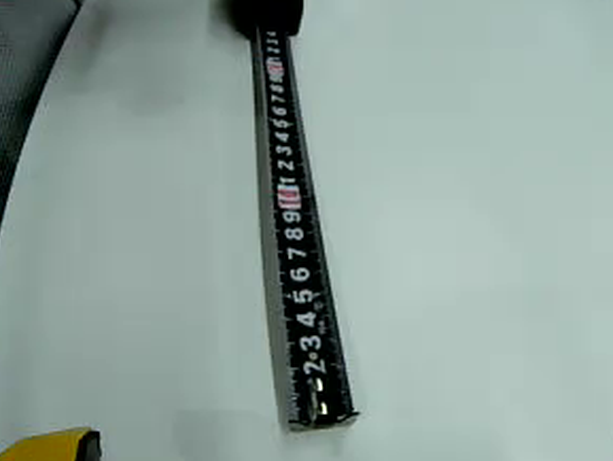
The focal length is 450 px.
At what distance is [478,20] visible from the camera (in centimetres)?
31.4

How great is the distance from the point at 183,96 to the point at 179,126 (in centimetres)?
2.6

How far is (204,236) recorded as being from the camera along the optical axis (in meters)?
0.210

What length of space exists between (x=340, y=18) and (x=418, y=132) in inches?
4.96

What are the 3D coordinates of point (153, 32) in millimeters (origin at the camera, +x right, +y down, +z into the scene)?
(-119, -147, 304)

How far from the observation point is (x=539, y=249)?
20.5 cm

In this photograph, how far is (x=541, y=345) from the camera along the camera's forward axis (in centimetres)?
17.9

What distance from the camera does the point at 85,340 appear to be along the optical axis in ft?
0.597

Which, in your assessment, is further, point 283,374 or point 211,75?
point 211,75

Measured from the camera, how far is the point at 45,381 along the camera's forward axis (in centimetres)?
17.1

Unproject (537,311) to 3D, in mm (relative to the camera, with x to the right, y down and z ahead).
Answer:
(107, 39, 187)

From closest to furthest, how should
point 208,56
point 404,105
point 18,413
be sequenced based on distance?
point 18,413 → point 404,105 → point 208,56

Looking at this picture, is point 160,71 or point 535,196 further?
point 160,71

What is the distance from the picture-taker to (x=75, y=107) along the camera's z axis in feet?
0.858

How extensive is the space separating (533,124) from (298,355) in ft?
0.670

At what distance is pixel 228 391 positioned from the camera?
0.564 feet

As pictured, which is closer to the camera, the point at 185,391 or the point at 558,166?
the point at 185,391

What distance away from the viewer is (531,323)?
184 mm

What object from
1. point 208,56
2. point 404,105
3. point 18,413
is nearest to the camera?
point 18,413

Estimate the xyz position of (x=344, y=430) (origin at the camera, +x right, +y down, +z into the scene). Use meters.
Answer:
(0.013, 0.078, 0.163)

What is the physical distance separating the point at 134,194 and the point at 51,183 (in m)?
0.057

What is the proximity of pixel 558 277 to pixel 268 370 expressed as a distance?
5.72 inches

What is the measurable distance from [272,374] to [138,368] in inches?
2.27
